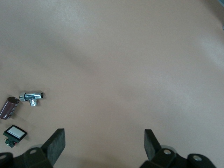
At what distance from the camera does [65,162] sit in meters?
0.443

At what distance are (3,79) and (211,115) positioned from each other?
62.3 centimetres

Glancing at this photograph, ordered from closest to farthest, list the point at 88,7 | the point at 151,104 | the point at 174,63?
the point at 88,7 → the point at 174,63 → the point at 151,104

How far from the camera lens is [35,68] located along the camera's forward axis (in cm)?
37.8

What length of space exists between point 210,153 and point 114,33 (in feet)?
1.586

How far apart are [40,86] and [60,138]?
29.8 cm

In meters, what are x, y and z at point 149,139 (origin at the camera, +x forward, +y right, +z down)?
(0.130, 0.035, 0.052)

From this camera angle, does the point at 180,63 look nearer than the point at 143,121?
Yes

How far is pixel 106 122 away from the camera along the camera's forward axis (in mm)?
413

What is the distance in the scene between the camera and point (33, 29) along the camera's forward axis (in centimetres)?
35.7

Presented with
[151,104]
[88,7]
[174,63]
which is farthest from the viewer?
[151,104]

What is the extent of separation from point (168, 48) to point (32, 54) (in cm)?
37.2

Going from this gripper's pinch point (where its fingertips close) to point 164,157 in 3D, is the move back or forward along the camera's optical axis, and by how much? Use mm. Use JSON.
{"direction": "back", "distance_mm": 66}

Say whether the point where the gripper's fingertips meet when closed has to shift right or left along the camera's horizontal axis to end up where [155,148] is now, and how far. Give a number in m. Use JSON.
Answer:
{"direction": "right", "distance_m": 0.046}

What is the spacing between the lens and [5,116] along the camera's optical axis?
383mm

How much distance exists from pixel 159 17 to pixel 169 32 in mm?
48

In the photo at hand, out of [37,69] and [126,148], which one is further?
[126,148]

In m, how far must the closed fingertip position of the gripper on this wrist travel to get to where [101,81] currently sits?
0.235

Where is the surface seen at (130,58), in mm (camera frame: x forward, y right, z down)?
(373, 48, -75)

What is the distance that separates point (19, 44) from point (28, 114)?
20.3 cm

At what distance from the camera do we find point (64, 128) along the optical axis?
0.417 m

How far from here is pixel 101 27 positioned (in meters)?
0.356

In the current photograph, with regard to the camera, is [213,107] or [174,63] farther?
[213,107]

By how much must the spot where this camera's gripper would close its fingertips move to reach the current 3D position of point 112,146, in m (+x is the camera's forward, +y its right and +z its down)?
(0.266, 0.008, 0.131)

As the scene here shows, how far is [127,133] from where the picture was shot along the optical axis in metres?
0.421

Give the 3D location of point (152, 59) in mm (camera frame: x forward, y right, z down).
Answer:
(374, 109, -71)

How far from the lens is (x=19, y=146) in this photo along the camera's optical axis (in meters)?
0.430
